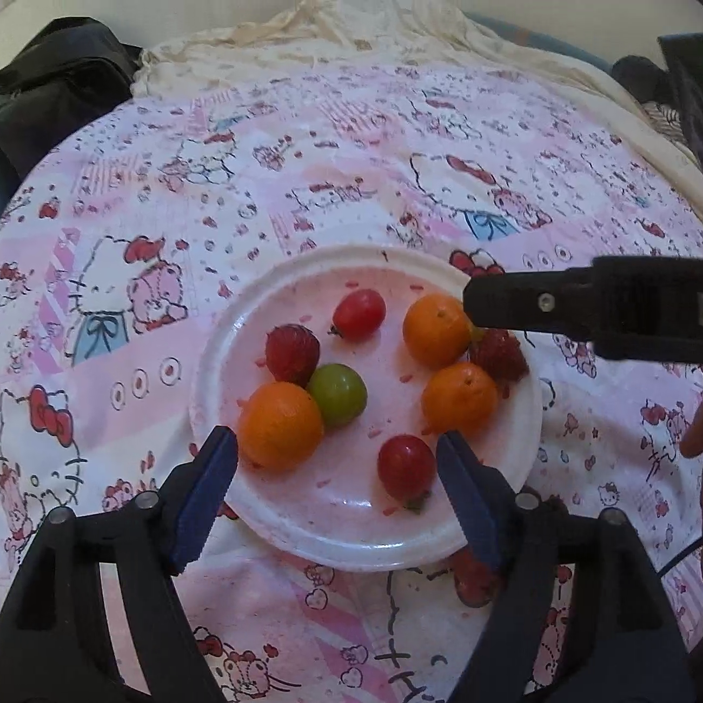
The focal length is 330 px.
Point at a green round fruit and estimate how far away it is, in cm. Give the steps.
Location: (338, 393)
Edge pixels: (325, 364), (352, 421)
Span in the image = sqrt((352 - 325)**2 + (421 - 364)**2) = 63 px
Actual span ~ 3.3 cm
Depth = focal length * actual span / span in the image = 330 * 3.3 / 63 = 17.3 cm
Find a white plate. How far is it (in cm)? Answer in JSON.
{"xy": [516, 449], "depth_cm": 15.7}
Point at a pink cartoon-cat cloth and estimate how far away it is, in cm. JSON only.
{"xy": [172, 215], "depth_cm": 26.1}
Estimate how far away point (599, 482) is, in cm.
14.9
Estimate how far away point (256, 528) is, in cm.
13.2
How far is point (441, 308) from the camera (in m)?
0.187
